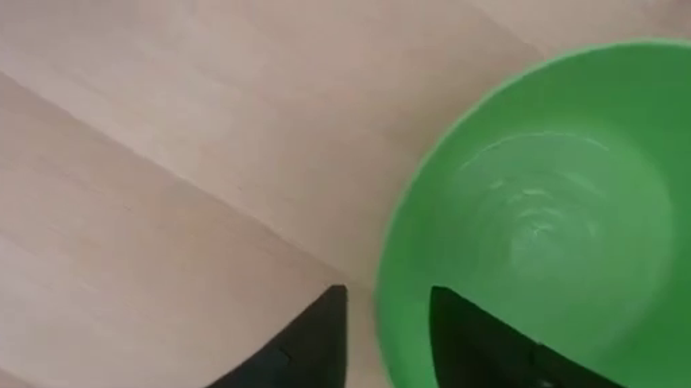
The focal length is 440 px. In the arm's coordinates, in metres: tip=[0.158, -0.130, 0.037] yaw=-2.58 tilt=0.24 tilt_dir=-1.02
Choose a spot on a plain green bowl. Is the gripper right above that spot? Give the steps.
Plain green bowl: at (587, 214)
Spot straight below the gripper: (385, 298)
Gap right in the image ~ 0.068 m
Gap up in the image ~ 0.024 m
Image right, in the arm's axes = (cos(yaw), sin(yaw)) = (cos(-2.58), sin(-2.58)) = (-0.846, -0.533)
Image up, in the arm's axes = (-sin(yaw), cos(yaw)) = (0.533, -0.846)
Move = gap right * image right + gap up * image up = 0.068 * (-0.846, -0.533) + 0.024 * (0.533, -0.846) = (-0.045, -0.057) m
Goal = tip + move = (0.158, -0.130) + (-0.045, -0.057) = (0.113, -0.187) m
Distance to move = sqrt((-0.045)**2 + (-0.057)**2) = 0.073 m
Lined up (within 0.02 m)? 0.073 >= 0.02, so no
